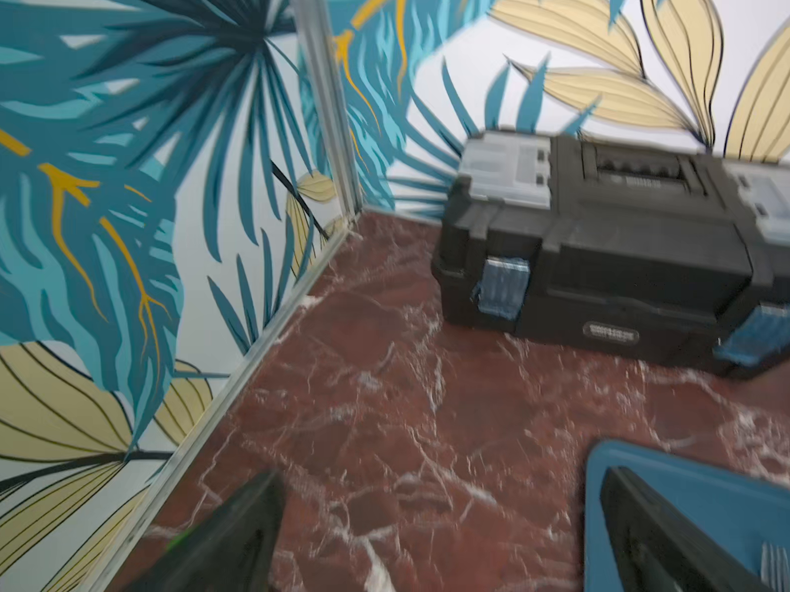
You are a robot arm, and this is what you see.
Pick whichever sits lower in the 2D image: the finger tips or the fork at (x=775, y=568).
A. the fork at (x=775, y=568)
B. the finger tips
A
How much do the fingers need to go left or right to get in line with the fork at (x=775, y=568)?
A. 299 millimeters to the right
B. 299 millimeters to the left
A
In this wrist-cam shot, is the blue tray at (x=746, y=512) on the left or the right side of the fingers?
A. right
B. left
A
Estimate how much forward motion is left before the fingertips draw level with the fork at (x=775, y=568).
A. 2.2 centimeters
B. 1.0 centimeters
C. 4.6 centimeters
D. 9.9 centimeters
D
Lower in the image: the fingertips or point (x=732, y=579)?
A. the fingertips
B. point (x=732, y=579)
B
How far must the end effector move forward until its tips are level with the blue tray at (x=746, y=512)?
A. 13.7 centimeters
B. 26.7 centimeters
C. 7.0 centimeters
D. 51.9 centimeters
A
